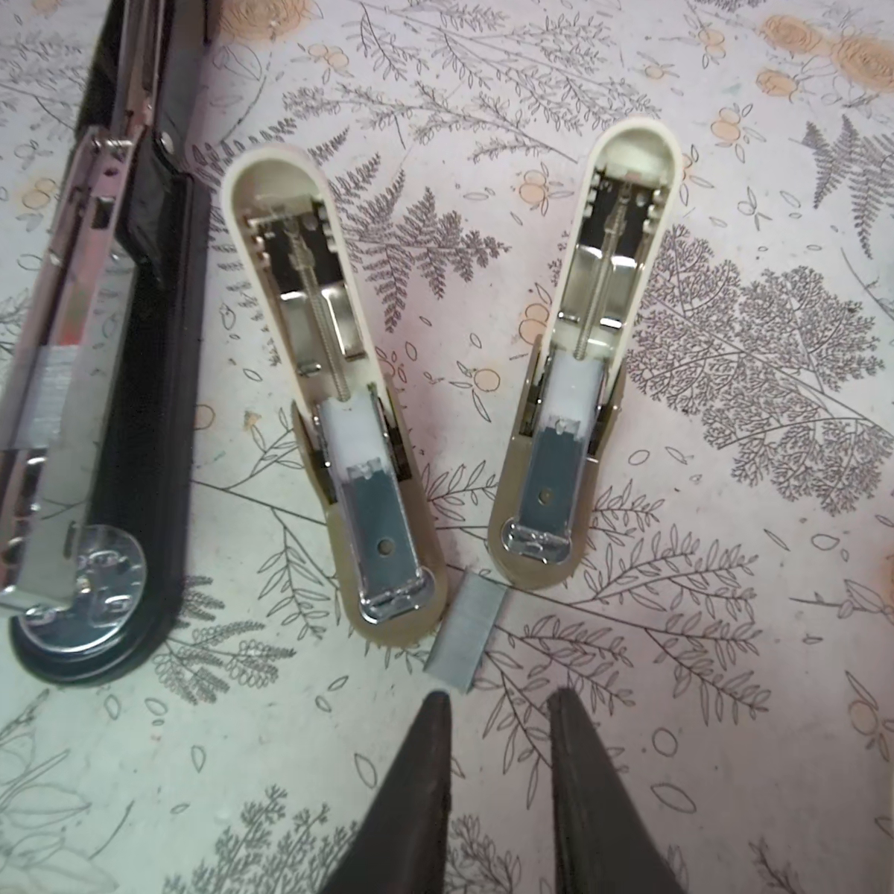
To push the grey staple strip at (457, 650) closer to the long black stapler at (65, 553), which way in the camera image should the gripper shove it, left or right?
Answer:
Left.
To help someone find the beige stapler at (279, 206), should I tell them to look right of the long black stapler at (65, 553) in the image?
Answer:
Yes.
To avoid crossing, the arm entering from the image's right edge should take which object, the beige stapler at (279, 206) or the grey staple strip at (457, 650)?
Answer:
The grey staple strip.
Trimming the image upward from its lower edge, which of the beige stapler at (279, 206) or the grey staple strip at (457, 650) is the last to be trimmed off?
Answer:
The beige stapler.
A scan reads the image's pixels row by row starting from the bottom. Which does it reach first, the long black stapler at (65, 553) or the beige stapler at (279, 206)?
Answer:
The long black stapler.
